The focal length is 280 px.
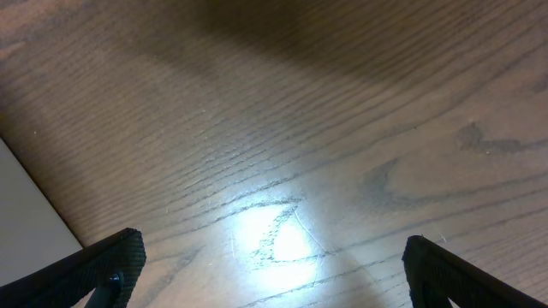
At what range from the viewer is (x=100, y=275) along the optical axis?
0.075m

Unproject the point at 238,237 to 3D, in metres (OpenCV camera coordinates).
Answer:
(-0.025, 0.064, 0.210)

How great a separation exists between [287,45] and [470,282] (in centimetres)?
15.4

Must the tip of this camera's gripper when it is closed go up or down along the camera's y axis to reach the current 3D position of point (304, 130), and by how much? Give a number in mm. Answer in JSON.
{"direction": "up", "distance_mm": 50}

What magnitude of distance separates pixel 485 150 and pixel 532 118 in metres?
0.034

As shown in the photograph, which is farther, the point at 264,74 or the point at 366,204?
the point at 366,204

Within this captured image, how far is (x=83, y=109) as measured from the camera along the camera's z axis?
188mm

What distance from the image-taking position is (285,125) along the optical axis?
7.44 inches

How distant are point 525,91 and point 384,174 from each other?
0.104 meters

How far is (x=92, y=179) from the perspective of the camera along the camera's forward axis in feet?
0.657

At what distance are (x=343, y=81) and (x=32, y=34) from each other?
203 millimetres

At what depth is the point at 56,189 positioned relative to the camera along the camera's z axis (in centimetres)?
20.3

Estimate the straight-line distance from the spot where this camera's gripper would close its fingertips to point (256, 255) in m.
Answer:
0.127

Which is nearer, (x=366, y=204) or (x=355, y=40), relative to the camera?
(x=355, y=40)

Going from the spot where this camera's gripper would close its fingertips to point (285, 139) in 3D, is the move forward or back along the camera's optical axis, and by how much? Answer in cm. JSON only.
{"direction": "forward", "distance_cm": 9.6}

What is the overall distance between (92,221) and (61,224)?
2.3cm

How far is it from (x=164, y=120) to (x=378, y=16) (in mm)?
153

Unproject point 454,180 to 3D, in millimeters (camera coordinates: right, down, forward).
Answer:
(130, 20, 197)

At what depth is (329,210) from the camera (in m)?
0.204

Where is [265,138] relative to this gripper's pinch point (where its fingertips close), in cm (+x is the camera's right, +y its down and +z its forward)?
(-0.4, -4.5, 9.6)

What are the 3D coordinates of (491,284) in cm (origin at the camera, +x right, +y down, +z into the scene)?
(4.9, 3.0, 6.2)

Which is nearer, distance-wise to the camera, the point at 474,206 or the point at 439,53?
the point at 439,53

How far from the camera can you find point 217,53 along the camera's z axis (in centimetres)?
17.8

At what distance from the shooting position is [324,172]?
0.645 feet

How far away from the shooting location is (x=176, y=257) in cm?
21.5
